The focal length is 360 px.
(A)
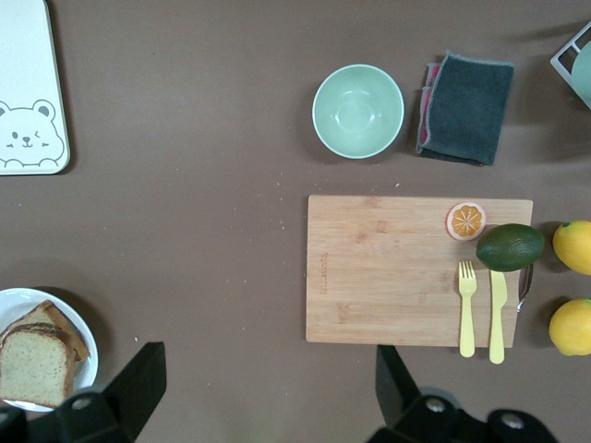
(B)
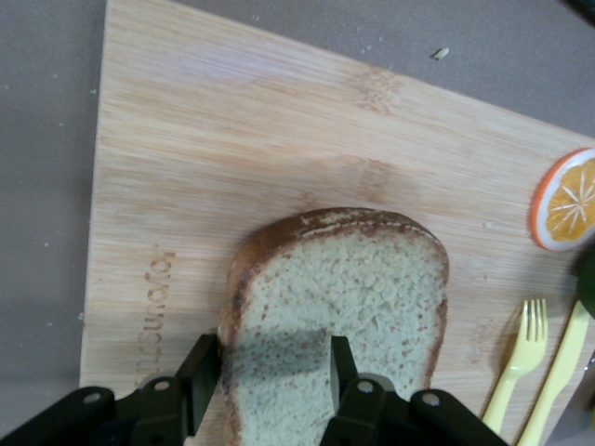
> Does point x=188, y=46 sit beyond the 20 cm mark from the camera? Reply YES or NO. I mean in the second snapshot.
NO
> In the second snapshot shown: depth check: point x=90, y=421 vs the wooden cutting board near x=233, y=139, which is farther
The wooden cutting board near x=233, y=139, I'd say.
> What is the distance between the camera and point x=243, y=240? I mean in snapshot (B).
Looks like 15.1 cm.
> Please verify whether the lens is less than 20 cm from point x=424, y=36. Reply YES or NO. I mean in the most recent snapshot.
YES
